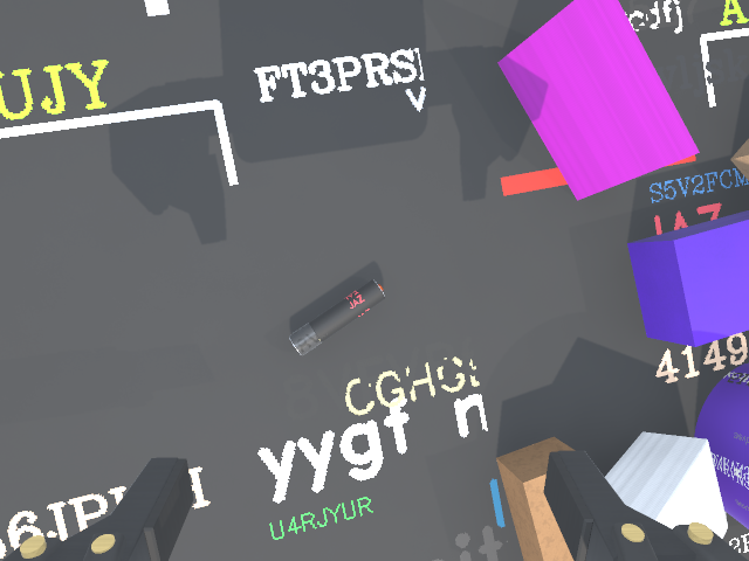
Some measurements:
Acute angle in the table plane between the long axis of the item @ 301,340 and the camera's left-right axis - 34 deg
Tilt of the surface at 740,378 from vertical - 8 deg
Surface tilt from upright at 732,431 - 6 deg
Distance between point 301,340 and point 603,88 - 6.4in
